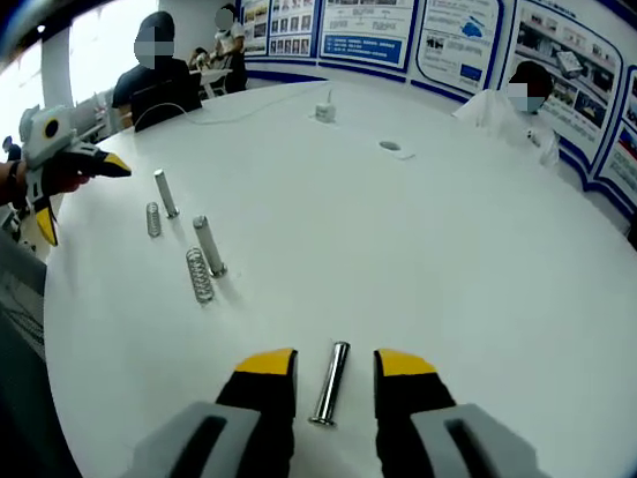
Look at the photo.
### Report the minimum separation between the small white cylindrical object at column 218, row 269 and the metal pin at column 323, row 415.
4.3 in

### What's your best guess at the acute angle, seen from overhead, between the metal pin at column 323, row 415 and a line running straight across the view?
75 degrees

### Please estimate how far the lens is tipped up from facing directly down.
45 degrees

